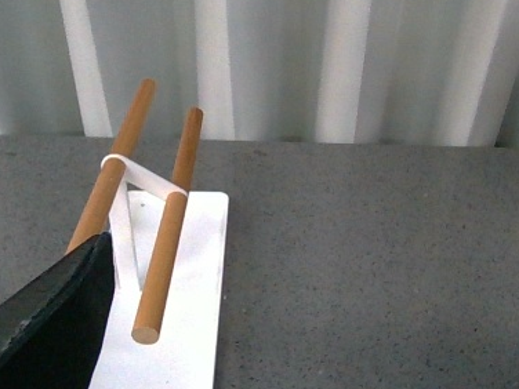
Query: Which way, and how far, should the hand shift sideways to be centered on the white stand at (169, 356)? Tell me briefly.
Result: Approximately 92 mm to the left.
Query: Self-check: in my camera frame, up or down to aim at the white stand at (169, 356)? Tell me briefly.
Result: Should be down.
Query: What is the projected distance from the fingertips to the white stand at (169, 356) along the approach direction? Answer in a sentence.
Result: I'd say 191 mm.
